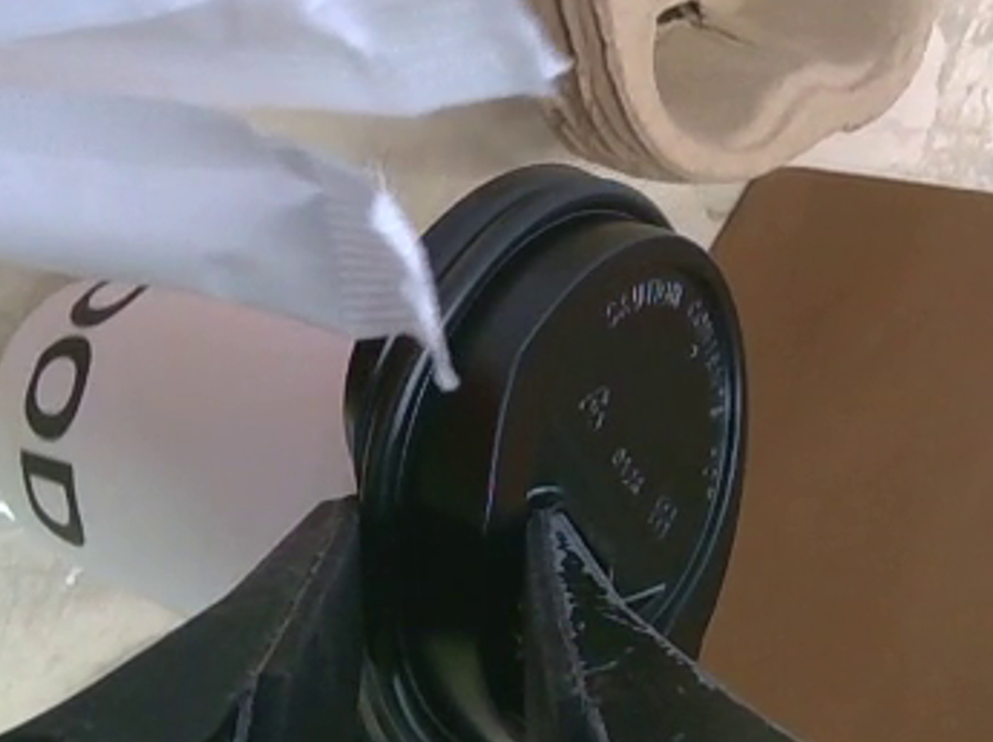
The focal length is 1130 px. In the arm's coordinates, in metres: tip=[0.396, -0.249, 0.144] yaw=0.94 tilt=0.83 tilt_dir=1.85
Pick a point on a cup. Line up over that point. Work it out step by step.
Cup: at (162, 427)
Spot straight below the gripper: (443, 522)
Error right in the image ≈ -0.020 m
Error up in the image ≈ 0.004 m
Image right, in the arm's axes = (cos(yaw), sin(yaw)) = (cos(0.94), sin(0.94)) = (0.590, 0.808)
Image up, in the arm's axes = (-sin(yaw), cos(yaw)) = (-0.808, 0.590)
Move = error right · image right + error up · image up = -0.020 · (0.590, 0.808) + 0.004 · (-0.808, 0.590) = (-0.015, -0.014) m
Target = tip + move = (0.396, -0.249) + (-0.015, -0.014) = (0.381, -0.263) m
Distance to move = √((-0.015)² + (-0.014)²) = 0.021 m
Lined up to begin with (within 0.02 m)? 0.021 ≥ 0.02, so no
